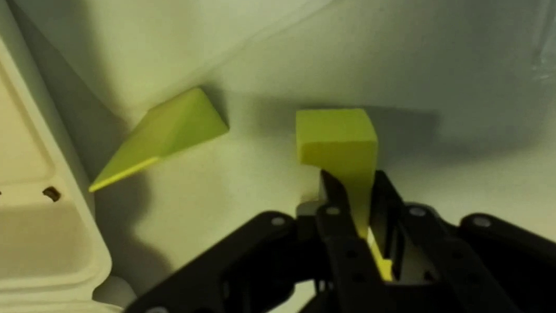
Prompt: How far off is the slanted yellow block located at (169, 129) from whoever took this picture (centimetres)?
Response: Looks like 13.6 centimeters.

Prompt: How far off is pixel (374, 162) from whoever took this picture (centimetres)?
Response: Looks like 15.0 centimeters.

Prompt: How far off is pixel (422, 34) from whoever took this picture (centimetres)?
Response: Looks like 15.3 centimeters.

